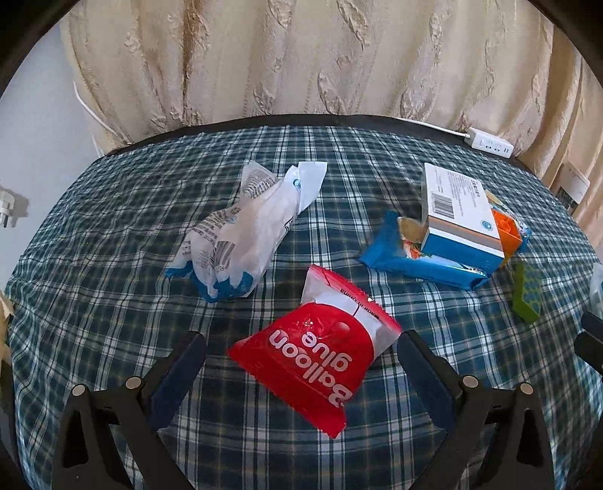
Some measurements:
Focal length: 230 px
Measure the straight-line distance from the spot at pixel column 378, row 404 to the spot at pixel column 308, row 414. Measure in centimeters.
A string stretched from the spot at pixel column 378, row 404 to the spot at pixel column 308, row 414 would measure 4.1 cm.
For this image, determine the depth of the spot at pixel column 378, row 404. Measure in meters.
Seen from the camera, the spot at pixel column 378, row 404 lies at a depth of 0.105 m.
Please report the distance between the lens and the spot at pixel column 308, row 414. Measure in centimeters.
The z-distance from the camera to the spot at pixel column 308, row 414 is 9.2 cm.
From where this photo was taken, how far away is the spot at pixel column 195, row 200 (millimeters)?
The depth of the spot at pixel column 195, row 200 is 214 mm.
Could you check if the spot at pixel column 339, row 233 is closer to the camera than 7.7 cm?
no
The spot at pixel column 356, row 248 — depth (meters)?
Looking through the camera, the spot at pixel column 356, row 248 is about 0.172 m away.
